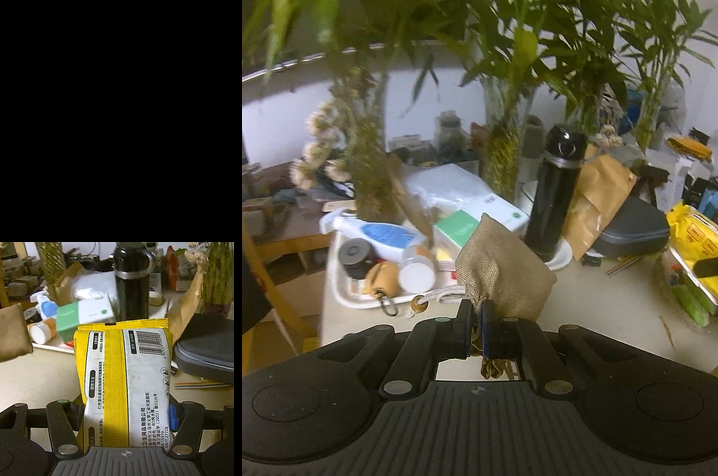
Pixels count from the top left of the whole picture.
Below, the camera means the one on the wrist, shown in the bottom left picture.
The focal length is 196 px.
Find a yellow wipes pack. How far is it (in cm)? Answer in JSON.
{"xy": [126, 374], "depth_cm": 11.4}
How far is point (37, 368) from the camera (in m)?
0.43
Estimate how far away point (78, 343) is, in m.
0.13
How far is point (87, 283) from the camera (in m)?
0.54
